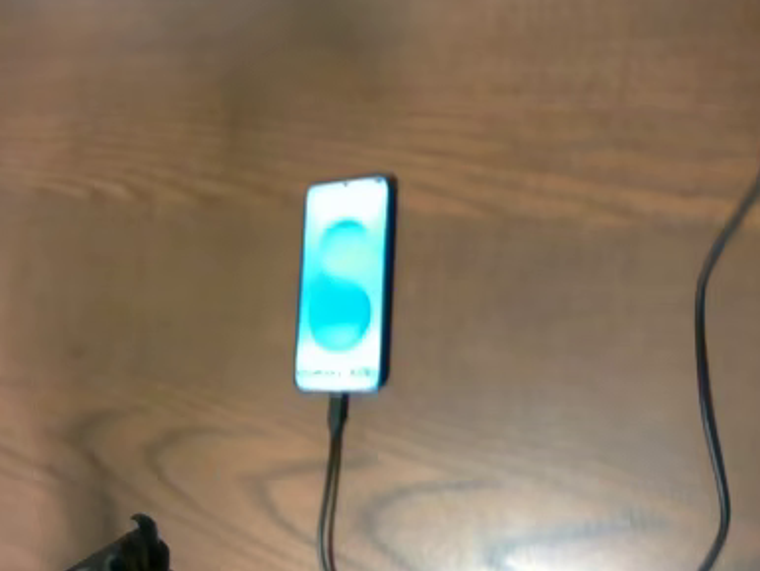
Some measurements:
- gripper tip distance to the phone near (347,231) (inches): 16
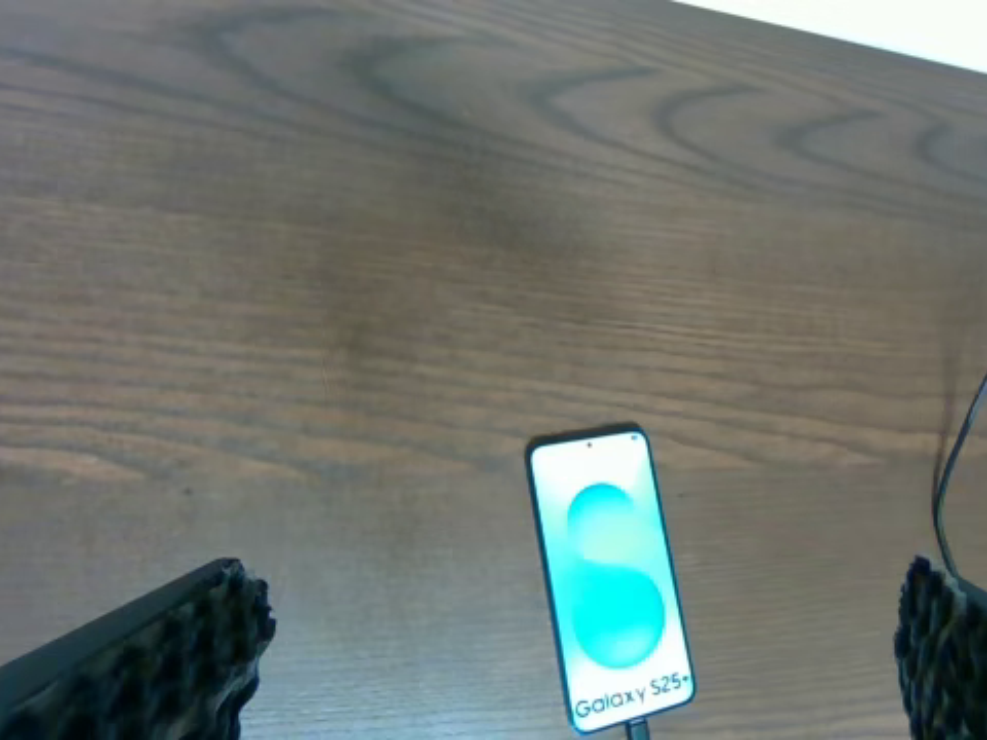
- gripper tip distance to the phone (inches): 12
